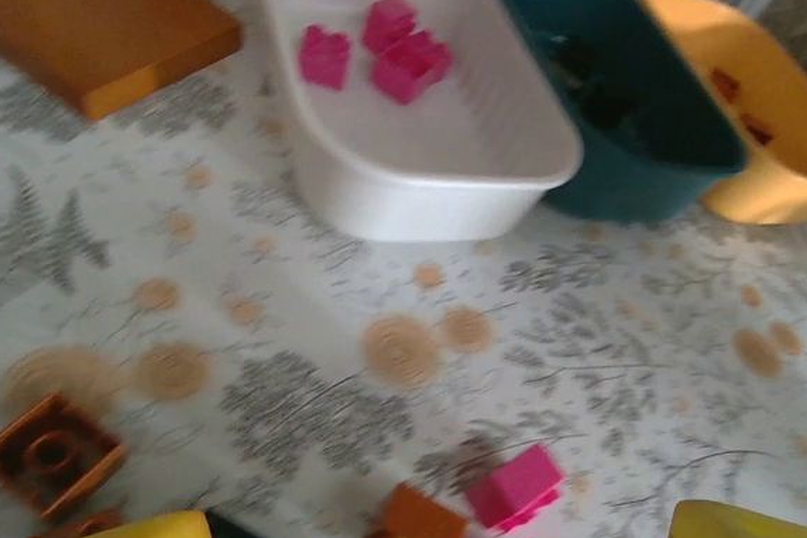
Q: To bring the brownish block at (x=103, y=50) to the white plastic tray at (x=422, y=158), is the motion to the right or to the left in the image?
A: right
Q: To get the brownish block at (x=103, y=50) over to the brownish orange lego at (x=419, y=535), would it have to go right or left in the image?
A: right
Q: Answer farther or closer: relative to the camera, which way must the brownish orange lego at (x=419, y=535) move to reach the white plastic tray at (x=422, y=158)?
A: farther
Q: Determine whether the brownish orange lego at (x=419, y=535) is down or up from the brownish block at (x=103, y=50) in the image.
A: down
